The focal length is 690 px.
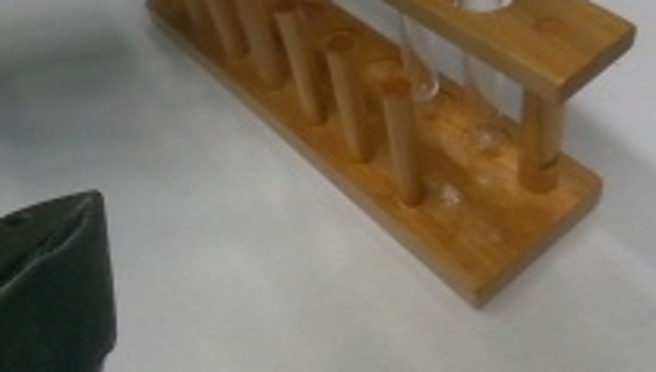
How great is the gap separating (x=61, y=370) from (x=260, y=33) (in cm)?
22.3

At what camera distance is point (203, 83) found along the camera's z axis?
0.341 meters

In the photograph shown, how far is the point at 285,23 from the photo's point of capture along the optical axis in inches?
9.79

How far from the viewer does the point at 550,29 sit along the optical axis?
198 millimetres

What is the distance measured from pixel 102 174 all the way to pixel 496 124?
6.84 inches

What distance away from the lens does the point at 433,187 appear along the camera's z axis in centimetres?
25.7

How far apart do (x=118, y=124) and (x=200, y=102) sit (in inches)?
1.57

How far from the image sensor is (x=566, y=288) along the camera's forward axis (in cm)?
23.9

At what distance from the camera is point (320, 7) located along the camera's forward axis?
13.28 inches

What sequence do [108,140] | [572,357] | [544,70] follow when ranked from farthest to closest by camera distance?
[108,140]
[572,357]
[544,70]

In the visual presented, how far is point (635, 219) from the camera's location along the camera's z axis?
25.2cm

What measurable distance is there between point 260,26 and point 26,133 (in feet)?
0.444

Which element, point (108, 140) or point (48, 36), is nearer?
point (108, 140)

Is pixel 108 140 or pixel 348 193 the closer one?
pixel 348 193

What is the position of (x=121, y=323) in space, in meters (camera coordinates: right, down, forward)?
(-0.076, 0.051, 0.260)

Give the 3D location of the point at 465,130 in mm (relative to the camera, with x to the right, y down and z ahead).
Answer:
(55, -22, 272)

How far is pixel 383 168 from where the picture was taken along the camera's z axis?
10.52 inches

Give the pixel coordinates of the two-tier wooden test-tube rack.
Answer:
[449,77]
